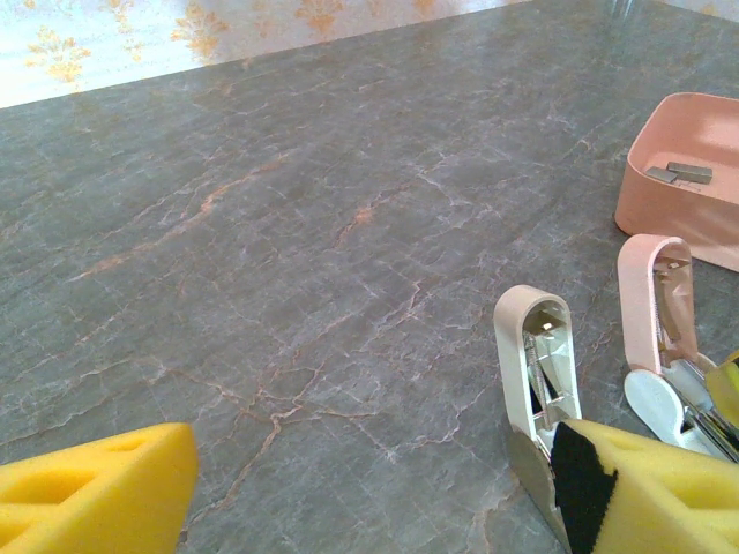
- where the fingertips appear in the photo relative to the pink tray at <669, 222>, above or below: below
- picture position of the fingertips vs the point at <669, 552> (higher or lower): higher
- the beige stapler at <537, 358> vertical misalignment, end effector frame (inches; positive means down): 1
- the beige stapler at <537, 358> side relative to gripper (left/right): right
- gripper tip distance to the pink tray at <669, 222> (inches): 10
